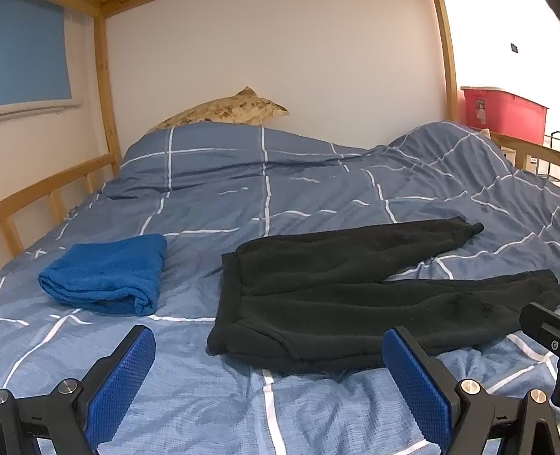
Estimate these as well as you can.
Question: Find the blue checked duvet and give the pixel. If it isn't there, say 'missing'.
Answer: [263, 432]

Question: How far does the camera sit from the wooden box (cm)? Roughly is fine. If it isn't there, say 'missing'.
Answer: missing

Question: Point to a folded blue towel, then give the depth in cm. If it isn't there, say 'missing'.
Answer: [108, 274], 41 centimeters

